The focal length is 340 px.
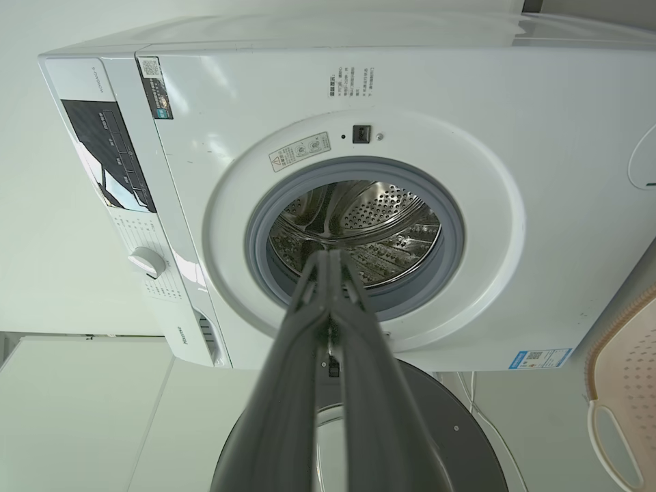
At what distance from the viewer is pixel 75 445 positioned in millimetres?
1045

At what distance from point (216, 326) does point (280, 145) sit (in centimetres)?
38.1

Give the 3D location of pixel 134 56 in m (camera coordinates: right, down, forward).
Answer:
(-0.207, -0.202, 0.348)

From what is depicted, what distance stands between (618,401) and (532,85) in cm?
44.6

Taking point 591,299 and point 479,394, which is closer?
point 591,299

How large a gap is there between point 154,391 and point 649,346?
1.377 m

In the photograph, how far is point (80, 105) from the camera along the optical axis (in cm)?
38.9

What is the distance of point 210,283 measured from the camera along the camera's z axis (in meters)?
0.558

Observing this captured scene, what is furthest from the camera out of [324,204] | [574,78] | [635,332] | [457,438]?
[324,204]

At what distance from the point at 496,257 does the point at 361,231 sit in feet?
1.422

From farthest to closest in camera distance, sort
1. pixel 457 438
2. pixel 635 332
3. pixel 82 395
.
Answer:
pixel 82 395
pixel 457 438
pixel 635 332

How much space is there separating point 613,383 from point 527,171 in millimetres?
331

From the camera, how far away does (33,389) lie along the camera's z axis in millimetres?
1188

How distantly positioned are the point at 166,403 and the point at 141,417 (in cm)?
8.4

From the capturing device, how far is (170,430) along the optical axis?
1.109m

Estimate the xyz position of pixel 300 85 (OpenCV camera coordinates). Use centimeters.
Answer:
(-3.1, -17.4, 36.0)

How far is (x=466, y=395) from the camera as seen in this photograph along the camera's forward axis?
1.312 metres

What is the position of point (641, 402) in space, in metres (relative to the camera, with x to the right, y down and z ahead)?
(0.436, 0.217, 0.455)

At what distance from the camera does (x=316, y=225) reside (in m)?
0.957

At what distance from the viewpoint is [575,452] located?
71.8cm

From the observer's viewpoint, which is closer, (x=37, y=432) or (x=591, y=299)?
(x=591, y=299)

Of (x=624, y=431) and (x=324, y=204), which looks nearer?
(x=624, y=431)

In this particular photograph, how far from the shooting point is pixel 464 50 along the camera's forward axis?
13.40 inches
